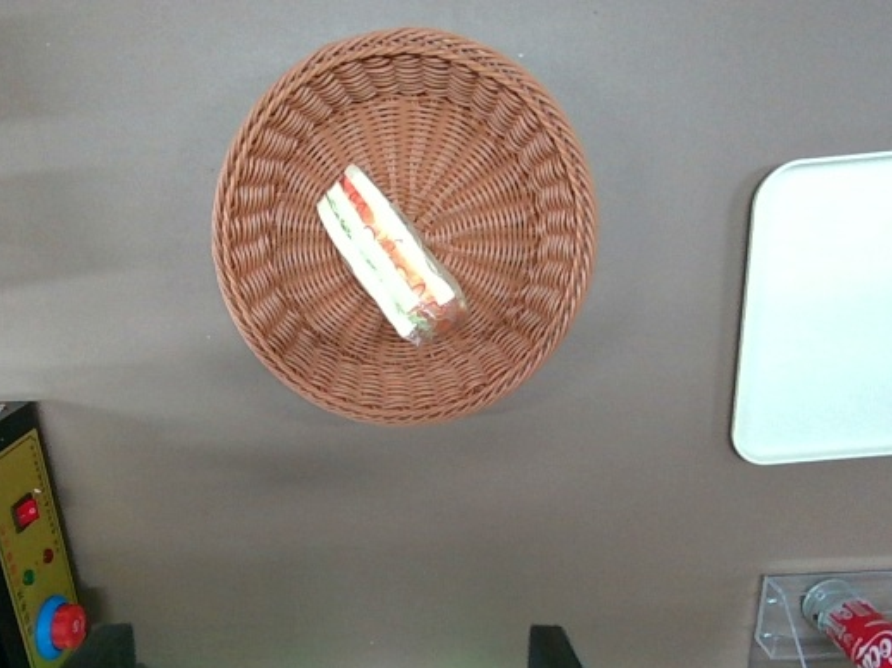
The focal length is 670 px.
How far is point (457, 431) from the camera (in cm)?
62.4
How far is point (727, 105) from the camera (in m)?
0.526
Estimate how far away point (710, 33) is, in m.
0.509
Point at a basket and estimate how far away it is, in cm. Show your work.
Position in the image: (464, 142)
Edges: (214, 227), (594, 227)
Size in pixels = 594 - 214 = 380 px
Physical size: about 29.2 cm
Depth = focal length * physical size / size in pixels = 670 * 29.2 / 380 = 51.5 cm
